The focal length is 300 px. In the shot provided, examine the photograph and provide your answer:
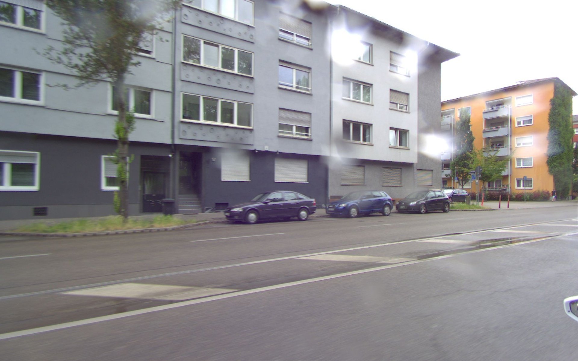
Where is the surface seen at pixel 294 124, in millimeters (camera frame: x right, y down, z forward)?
(215, -3652, 19325)

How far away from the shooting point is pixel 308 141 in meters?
19.4

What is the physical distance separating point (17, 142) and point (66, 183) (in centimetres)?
230

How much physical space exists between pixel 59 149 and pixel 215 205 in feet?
24.1

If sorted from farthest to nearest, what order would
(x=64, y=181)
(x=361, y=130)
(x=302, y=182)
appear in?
(x=361, y=130) > (x=302, y=182) > (x=64, y=181)

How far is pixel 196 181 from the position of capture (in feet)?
57.5

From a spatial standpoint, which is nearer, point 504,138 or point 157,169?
point 157,169

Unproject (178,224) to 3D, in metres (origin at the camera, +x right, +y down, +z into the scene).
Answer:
(-4.24, 1.52, 11.17)

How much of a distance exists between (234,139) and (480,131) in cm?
4195

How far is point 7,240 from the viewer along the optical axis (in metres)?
8.16

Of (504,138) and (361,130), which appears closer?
(361,130)

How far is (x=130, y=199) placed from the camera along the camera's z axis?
14264 mm

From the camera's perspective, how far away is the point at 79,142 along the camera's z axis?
13169 mm

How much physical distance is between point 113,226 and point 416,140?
2370 centimetres

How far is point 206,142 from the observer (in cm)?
1586

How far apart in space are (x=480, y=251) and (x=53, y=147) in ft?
52.2

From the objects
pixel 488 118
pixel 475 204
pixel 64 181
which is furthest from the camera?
pixel 488 118

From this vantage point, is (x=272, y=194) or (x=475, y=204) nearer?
(x=272, y=194)

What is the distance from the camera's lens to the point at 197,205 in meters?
16.2

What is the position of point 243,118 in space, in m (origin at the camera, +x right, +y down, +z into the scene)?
(-2.97, -3.80, 18.34)

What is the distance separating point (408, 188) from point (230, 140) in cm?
1620

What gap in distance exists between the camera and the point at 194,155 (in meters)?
17.1

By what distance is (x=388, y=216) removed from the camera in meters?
14.5
